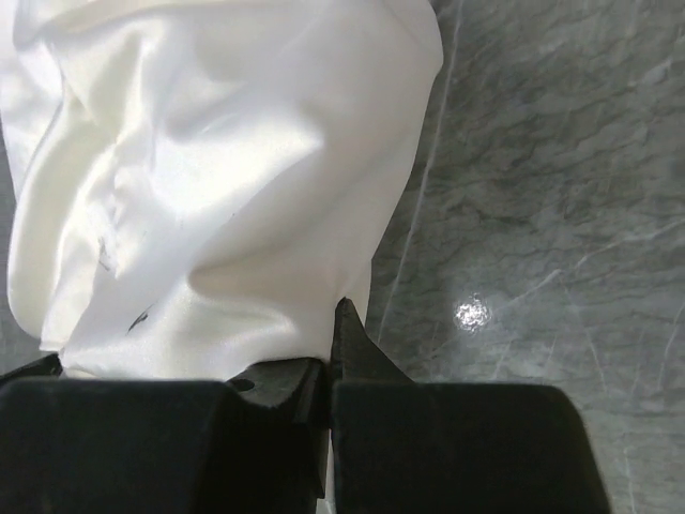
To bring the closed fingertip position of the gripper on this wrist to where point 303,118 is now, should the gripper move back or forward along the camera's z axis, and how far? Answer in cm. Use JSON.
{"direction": "back", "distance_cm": 2.6}

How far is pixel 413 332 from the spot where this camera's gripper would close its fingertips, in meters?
0.129

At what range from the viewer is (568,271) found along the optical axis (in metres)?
0.218

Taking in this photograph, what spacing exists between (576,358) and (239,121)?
20.5 cm

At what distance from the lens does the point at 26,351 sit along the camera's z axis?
1.704ft

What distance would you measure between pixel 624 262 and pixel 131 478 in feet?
0.761

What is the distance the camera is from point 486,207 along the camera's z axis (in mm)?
232

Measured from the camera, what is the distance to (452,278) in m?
0.248

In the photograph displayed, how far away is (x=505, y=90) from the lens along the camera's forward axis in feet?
0.712

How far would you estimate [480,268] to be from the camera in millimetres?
240

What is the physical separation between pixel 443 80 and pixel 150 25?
146 mm

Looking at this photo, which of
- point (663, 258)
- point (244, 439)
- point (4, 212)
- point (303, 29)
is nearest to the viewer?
point (244, 439)

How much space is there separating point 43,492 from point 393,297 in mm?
244

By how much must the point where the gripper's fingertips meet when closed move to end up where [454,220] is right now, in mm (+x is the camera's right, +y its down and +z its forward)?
(65, -38, 92)

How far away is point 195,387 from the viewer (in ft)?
0.109

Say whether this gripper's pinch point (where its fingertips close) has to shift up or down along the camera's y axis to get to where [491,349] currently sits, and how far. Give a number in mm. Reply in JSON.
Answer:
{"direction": "down", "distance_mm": 37}

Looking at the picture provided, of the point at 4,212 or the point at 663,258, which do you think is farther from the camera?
the point at 4,212

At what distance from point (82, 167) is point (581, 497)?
234 millimetres

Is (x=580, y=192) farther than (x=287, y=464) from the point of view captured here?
Yes

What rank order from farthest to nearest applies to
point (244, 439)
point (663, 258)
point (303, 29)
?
point (663, 258) → point (303, 29) → point (244, 439)

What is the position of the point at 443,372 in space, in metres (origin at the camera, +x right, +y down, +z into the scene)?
(0.058, 0.073, 0.261)

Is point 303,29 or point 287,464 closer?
point 287,464

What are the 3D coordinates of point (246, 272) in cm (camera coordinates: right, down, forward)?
(-2.8, 0.5, 11.3)

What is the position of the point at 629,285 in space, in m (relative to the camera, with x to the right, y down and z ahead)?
(0.138, 0.015, 0.206)

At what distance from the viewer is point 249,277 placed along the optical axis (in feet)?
0.368

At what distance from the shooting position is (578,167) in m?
0.208

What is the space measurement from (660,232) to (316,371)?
193 millimetres
